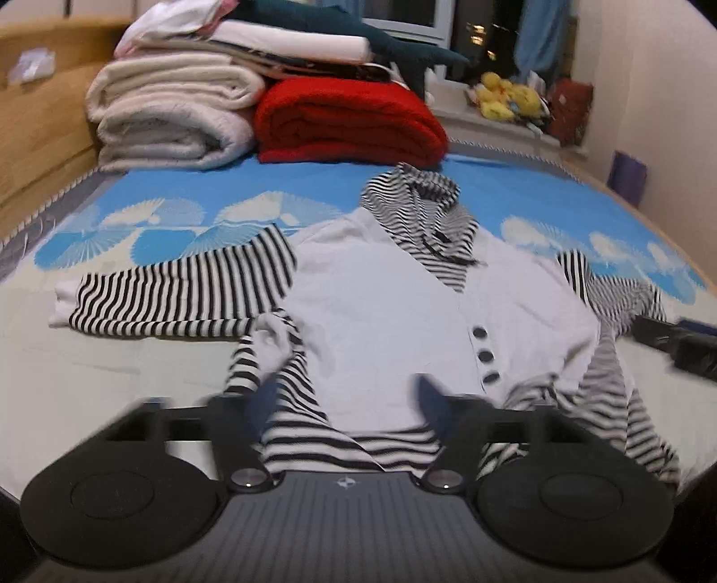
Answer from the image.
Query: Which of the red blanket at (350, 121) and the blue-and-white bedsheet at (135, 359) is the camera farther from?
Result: The red blanket.
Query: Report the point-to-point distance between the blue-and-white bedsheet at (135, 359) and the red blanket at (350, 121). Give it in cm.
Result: About 80.0 cm.
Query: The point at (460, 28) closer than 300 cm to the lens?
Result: Yes.
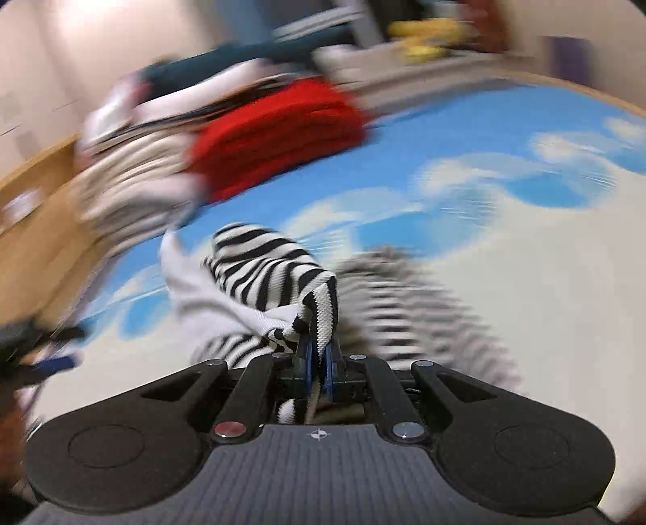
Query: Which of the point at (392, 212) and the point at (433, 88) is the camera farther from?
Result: The point at (433, 88).
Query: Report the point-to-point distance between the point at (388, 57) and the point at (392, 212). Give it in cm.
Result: About 118.6 cm.
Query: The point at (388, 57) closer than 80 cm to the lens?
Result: No.
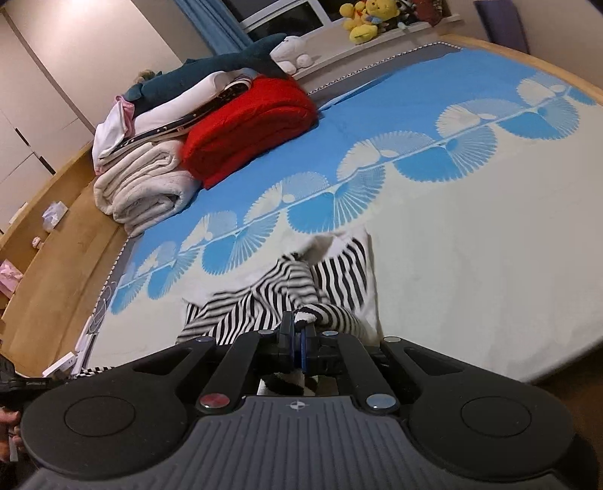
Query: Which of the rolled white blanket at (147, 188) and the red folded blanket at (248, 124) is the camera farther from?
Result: The rolled white blanket.
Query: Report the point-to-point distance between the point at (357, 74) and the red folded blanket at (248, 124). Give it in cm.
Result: About 69.0 cm.
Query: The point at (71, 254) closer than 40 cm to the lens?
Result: No.
